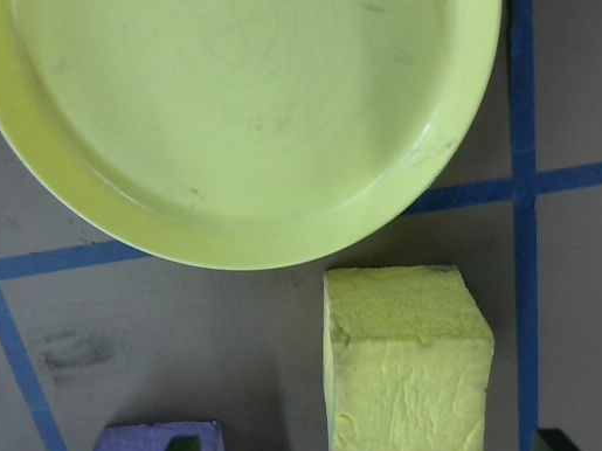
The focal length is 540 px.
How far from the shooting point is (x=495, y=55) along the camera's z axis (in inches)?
8.19

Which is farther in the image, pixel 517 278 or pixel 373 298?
pixel 517 278

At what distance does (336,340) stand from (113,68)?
0.131 meters

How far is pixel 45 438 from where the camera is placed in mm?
271

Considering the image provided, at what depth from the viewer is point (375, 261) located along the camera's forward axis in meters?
0.237

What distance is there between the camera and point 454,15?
0.641 ft

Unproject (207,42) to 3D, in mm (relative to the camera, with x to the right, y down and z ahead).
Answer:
(-35, -68, 205)

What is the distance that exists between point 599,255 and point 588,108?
0.067 meters

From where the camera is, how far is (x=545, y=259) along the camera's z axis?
0.776 ft

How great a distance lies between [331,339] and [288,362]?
0.073 metres

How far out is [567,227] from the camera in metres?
0.231

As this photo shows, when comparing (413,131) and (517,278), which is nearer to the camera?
(413,131)

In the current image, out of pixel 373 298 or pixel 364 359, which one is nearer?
pixel 364 359

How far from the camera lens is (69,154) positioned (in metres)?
0.210

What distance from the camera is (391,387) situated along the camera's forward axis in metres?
0.189

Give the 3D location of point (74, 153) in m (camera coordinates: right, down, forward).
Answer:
(-0.086, -0.027, 0.211)

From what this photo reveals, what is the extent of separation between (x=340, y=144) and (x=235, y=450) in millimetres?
165

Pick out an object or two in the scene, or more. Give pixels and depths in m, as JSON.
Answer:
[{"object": "yellow block", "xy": [407, 372], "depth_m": 0.187}]
